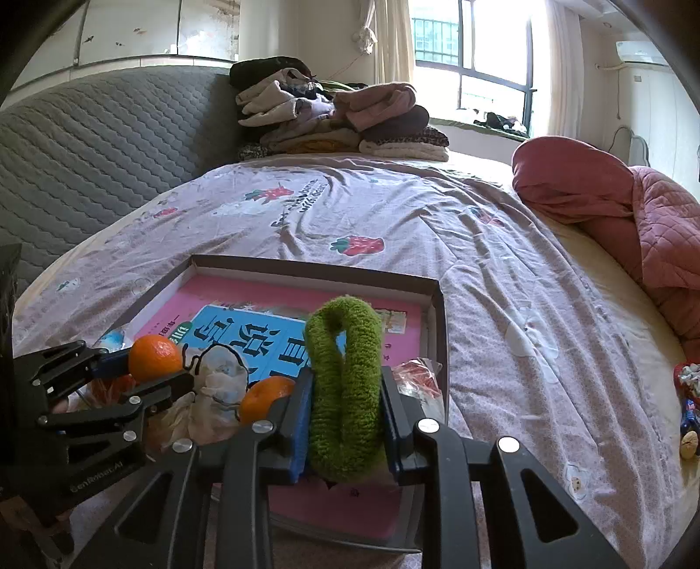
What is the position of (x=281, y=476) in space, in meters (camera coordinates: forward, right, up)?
(0.061, -0.018, -0.046)

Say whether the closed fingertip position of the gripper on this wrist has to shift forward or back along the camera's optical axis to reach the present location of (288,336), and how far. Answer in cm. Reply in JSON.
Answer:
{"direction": "forward", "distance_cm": 10.4}

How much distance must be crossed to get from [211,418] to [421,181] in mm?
650

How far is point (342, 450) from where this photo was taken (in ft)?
0.286

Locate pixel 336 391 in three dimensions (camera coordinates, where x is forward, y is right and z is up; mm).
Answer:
(103, -4, -34)

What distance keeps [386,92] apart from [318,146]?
39.4 cm

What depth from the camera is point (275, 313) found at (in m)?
0.257

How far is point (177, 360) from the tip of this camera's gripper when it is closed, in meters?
0.114

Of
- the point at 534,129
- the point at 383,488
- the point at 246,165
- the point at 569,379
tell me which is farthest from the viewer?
the point at 534,129

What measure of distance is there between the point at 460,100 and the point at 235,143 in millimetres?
2802

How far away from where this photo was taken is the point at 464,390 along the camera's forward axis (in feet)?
0.613

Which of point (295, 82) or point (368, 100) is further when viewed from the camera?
point (295, 82)

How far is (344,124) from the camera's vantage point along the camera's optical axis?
40.58 inches

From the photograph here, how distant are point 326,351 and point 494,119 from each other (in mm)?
3169

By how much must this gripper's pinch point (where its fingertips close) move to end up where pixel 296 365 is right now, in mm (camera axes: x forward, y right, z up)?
(78, -42, -10)

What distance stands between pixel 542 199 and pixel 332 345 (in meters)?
0.720

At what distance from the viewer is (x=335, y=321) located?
12.8cm

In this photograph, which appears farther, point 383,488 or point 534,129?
point 534,129

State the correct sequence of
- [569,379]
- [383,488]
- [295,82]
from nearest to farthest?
[383,488] → [569,379] → [295,82]

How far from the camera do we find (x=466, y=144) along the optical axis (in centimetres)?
212.3

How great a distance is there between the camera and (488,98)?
2.158m

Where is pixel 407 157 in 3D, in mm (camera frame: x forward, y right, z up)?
(977, 250, 617)

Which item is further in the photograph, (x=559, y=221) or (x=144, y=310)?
(x=559, y=221)

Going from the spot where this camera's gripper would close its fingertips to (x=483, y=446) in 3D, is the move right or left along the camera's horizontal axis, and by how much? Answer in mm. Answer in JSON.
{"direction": "right", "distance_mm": 41}

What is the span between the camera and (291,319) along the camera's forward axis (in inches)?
9.86

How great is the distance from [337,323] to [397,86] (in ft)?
3.913

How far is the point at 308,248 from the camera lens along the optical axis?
364 mm
